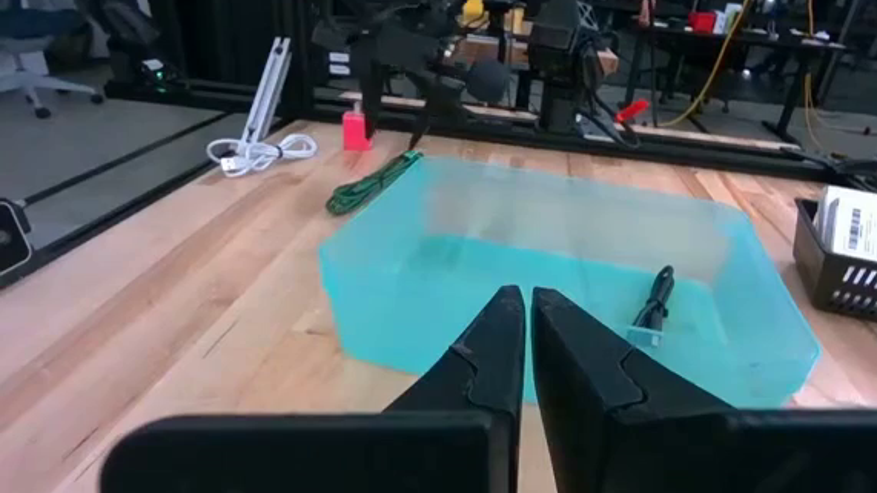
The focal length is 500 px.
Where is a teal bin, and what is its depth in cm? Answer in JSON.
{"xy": [476, 228], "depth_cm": 44.0}
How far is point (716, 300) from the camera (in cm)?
37.2
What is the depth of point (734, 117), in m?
3.84
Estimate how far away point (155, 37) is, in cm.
69.7
